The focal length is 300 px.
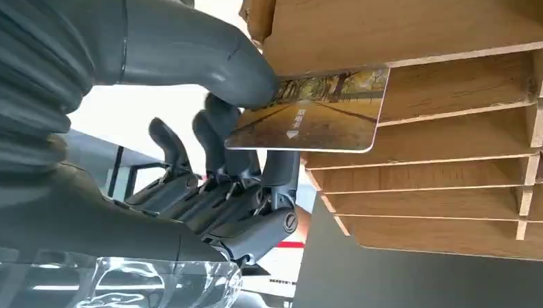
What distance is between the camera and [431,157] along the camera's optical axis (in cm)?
13.8

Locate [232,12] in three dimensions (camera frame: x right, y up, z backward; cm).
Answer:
(-2.3, 8.4, -17.9)

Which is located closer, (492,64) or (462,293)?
(492,64)

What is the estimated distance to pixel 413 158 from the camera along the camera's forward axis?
0.142 meters

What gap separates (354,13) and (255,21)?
43 millimetres

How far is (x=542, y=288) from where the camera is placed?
0.229m

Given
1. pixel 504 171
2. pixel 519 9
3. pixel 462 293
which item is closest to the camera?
pixel 519 9

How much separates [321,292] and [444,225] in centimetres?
16.4

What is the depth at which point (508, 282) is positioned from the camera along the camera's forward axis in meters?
0.240

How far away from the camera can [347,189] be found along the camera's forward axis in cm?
17.8

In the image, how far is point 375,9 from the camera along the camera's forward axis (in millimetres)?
122

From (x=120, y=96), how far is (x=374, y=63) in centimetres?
27.0

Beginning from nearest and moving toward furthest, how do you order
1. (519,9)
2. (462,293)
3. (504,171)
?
(519,9) → (504,171) → (462,293)

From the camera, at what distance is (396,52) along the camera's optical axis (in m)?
0.110

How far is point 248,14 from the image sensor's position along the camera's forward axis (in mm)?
131

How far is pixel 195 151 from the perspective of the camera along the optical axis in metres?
0.506

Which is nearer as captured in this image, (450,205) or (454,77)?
(454,77)

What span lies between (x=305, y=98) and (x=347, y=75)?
0.019 metres

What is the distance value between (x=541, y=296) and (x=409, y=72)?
23.0 cm

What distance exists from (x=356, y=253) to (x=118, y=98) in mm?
296

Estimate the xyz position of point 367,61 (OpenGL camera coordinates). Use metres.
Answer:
(0.037, 0.036, -0.115)

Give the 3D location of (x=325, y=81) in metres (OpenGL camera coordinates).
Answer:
(0.022, 0.030, -0.123)
